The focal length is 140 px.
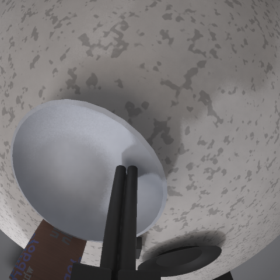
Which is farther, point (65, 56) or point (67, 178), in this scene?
point (67, 178)

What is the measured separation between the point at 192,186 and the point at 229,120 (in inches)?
3.01

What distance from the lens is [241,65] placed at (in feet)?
0.31

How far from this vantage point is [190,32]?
87 mm

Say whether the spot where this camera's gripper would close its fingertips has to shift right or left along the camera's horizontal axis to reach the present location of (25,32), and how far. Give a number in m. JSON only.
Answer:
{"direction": "left", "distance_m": 0.113}

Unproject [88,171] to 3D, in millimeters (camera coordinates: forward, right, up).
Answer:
(122, -48, -30)

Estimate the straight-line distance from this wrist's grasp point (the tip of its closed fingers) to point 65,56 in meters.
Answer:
0.12

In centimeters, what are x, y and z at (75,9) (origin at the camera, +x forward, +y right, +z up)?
(7.7, -6.0, 12.1)

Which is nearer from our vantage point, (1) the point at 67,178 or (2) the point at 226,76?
(2) the point at 226,76

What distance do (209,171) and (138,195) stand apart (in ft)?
0.24

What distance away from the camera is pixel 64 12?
7.7 cm

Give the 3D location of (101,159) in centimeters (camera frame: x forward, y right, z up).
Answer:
(11.8, -3.4, -1.7)

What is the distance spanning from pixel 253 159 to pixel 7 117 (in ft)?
0.96

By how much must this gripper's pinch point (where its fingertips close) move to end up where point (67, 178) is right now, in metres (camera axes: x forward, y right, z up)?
(0.014, -0.064, -0.012)

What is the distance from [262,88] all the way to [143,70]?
0.13 m

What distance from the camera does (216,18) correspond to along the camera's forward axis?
0.261ft

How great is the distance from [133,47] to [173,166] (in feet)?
0.36

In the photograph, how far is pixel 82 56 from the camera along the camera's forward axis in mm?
94

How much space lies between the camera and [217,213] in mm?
148

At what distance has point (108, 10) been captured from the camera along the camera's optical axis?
8.0 centimetres

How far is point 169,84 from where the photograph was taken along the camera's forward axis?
4.02 inches

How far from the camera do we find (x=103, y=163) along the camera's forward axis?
119mm

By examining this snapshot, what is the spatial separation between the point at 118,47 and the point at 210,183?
0.524 feet
